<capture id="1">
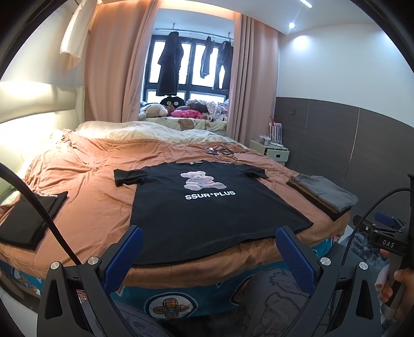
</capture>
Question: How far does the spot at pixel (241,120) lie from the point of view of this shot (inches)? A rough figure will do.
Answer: 76 inches

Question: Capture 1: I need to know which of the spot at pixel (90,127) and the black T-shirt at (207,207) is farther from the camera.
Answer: the spot at pixel (90,127)

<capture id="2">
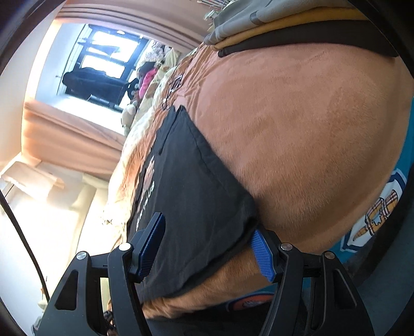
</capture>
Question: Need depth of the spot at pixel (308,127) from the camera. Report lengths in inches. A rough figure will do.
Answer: 4 inches

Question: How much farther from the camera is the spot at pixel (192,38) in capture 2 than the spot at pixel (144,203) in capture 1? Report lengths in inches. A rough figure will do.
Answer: 26 inches

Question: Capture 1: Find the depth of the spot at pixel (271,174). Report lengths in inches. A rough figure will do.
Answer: 36 inches

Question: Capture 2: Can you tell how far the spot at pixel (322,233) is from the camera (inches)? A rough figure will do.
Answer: 3 inches

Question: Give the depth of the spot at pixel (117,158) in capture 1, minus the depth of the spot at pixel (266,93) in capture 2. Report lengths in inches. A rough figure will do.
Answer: 32 inches

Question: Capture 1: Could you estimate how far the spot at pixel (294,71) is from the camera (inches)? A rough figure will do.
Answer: 63 inches

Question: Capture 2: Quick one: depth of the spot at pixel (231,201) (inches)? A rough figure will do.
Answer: 5 inches

